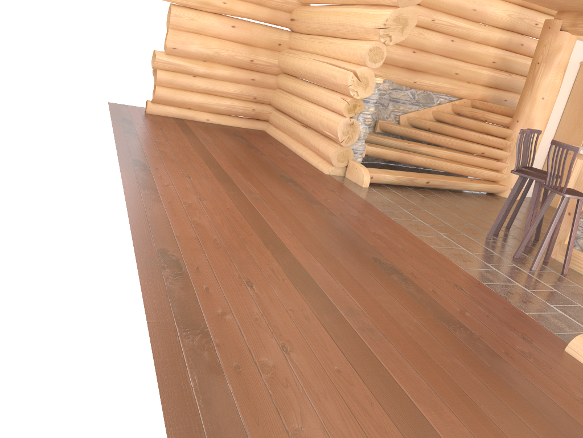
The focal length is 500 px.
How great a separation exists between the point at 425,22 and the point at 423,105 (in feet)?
4.71

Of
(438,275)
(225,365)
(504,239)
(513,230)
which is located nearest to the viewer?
(225,365)

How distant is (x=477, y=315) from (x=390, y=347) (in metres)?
1.10

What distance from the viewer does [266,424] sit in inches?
92.8

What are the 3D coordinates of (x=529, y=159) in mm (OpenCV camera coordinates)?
(3020, -754, 6400)

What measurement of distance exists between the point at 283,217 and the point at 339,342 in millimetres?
2272

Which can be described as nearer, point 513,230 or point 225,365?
point 225,365

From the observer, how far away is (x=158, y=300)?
3.20 meters

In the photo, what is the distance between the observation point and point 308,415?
247 cm

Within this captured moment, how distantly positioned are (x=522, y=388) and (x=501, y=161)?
6381mm

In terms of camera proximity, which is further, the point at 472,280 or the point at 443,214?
the point at 443,214

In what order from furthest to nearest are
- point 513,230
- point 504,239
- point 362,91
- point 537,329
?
point 362,91 > point 513,230 > point 504,239 > point 537,329

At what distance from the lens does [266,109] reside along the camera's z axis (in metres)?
10.1

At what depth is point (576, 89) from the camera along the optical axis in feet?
28.0

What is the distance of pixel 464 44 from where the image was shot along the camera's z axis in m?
8.98

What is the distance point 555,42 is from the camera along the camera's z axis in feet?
26.3

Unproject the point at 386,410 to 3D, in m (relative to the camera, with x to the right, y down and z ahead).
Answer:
(0.49, 0.99, 2.63)

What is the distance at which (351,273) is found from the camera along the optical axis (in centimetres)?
423

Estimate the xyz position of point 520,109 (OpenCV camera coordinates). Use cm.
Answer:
(383, -183, 846)

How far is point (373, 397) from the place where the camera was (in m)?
2.71

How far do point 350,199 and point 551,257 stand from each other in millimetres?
2446

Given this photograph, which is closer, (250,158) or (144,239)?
(144,239)

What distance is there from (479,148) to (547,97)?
131 cm
